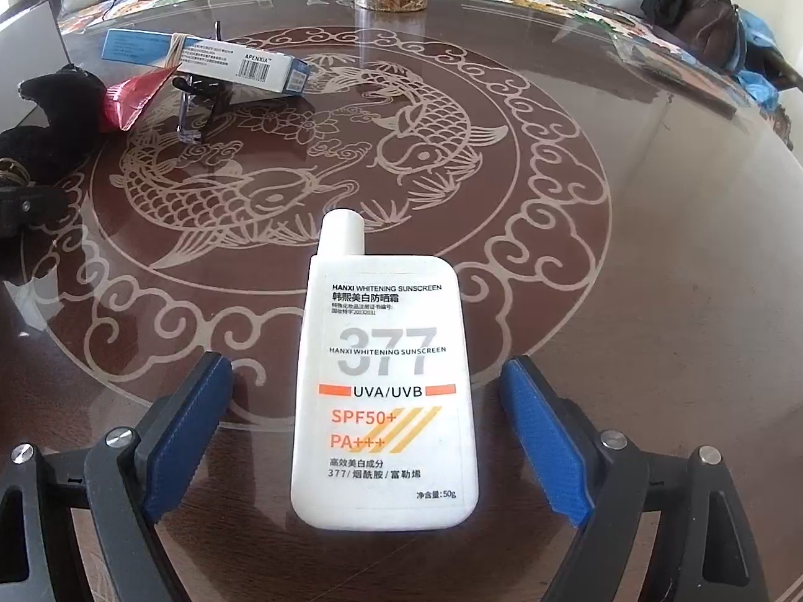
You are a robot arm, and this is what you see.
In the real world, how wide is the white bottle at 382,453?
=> Approximately 4.7 centimetres.
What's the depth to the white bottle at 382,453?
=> Approximately 8.7 centimetres.
